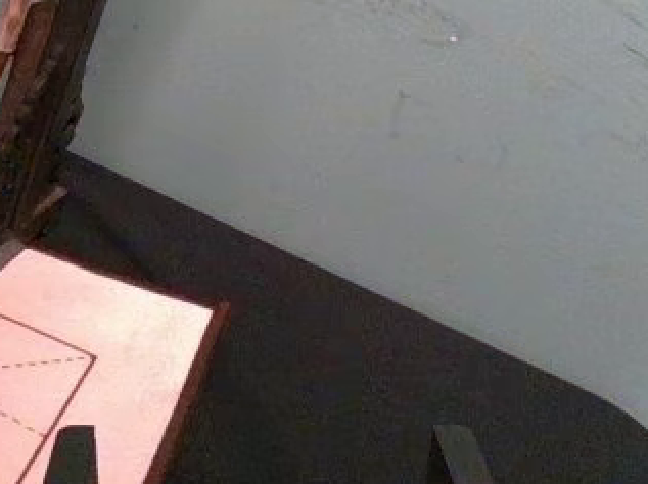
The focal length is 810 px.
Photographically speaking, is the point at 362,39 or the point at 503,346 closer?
the point at 362,39

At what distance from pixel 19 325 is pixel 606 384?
34.4 cm

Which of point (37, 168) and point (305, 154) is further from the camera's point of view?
point (305, 154)

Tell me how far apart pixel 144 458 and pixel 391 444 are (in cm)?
12.3

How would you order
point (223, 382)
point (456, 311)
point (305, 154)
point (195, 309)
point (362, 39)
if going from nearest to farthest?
1. point (223, 382)
2. point (195, 309)
3. point (362, 39)
4. point (305, 154)
5. point (456, 311)

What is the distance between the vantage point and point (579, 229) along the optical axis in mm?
464

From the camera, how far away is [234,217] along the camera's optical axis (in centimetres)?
47.0

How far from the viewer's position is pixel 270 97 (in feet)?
1.450

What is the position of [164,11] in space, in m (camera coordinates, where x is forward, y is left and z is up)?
(0.425, 0.087, 0.126)

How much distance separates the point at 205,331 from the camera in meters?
0.365

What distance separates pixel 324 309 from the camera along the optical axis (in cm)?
43.8

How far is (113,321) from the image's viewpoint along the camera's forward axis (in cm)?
34.8

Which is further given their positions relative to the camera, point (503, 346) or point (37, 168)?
point (503, 346)

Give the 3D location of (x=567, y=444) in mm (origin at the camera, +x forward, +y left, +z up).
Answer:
(439, -124, -104)

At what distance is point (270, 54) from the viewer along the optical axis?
0.432 meters

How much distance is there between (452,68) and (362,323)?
14.4 centimetres

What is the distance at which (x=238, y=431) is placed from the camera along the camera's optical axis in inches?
13.09

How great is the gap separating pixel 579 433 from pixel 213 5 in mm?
302

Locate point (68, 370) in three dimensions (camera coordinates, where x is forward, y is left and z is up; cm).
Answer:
(31.4, 10.2, -5.1)

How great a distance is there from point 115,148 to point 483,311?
23.5 cm

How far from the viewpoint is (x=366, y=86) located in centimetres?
43.6

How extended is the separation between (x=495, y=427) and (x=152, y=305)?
7.24 inches

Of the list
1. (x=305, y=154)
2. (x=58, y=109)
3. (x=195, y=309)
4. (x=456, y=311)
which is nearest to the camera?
(x=58, y=109)
